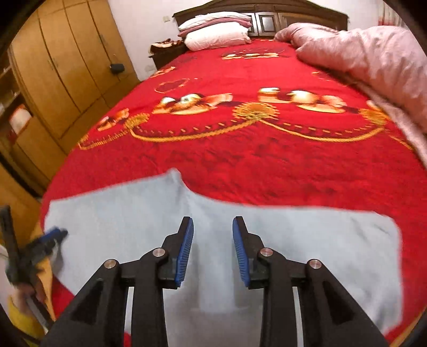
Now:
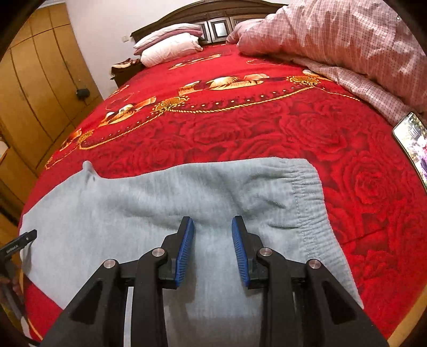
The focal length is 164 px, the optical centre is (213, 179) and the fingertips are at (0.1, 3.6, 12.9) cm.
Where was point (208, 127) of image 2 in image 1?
[314, 159]
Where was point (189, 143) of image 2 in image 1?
[302, 176]
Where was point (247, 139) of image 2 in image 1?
[349, 184]
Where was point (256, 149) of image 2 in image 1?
[357, 197]
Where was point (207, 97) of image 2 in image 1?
[297, 116]
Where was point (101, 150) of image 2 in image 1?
[177, 150]
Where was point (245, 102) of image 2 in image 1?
[338, 135]
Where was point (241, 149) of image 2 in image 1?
[347, 196]
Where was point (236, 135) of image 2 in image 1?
[341, 177]
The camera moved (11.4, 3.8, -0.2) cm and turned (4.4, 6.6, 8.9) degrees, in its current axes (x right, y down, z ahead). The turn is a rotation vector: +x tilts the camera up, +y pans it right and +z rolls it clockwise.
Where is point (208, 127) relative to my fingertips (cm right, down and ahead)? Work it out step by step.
In image 1: (314, 159)
Lens distortion: too large to triangulate
Estimated depth: about 20.4 cm
Right of the camera: about -0.8 cm
Down from the camera: about -6.6 cm
Offset = (right, down, depth) - fingertips = (-0.8, -6.6, 20.4) - (0.1, 3.6, 12.9) = (-0.9, -10.2, 7.5) cm
Between the fingers? no
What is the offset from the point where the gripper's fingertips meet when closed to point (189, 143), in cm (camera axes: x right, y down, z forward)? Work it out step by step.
In image 1: (302, 176)
Lens distortion: too large to triangulate
Estimated depth: about 19.0 cm
Right of the camera: about -2.9 cm
Down from the camera: about -4.3 cm
Offset = (right, down, depth) - fingertips = (-2.9, -4.3, 19.0) - (0.1, 3.6, 12.9) = (-3.0, -7.9, 6.1) cm
Between the fingers? no
